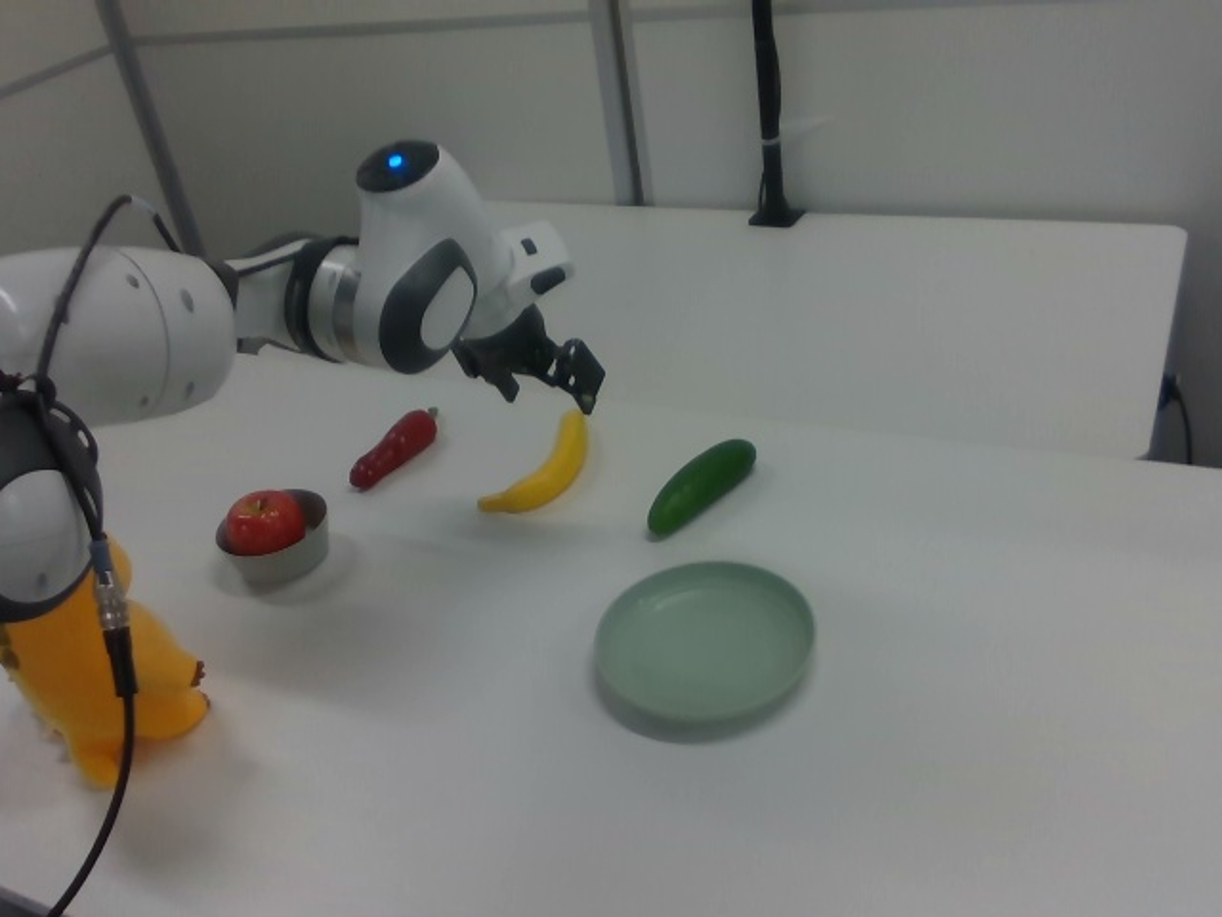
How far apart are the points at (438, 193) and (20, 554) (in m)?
0.45
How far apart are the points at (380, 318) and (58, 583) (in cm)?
35.6
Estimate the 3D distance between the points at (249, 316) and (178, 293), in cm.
20.8
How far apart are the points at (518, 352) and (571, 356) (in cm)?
5.0
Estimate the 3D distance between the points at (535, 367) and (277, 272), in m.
0.27
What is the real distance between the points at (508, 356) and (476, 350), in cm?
3.1
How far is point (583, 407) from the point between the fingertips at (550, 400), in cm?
5.1
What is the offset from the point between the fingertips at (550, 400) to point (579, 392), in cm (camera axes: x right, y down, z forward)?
3.1, -0.4, -6.6
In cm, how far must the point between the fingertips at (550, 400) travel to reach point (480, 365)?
8.0
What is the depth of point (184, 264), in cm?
72.5
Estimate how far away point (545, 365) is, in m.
1.10
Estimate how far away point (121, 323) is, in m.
0.67
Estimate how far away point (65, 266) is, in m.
0.67
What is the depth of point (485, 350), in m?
1.06
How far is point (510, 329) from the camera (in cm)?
104.2
